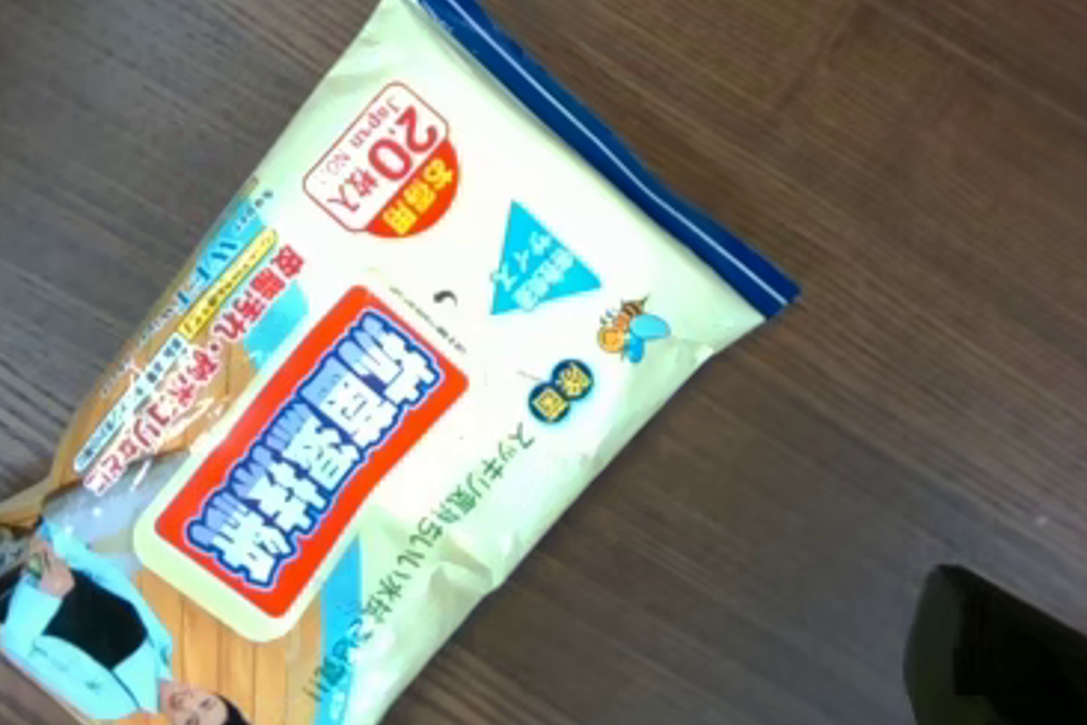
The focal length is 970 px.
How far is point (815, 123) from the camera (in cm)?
27.4
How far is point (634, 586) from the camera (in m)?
0.292
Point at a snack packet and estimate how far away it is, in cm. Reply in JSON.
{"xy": [458, 295], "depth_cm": 25.5}
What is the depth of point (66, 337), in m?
0.288
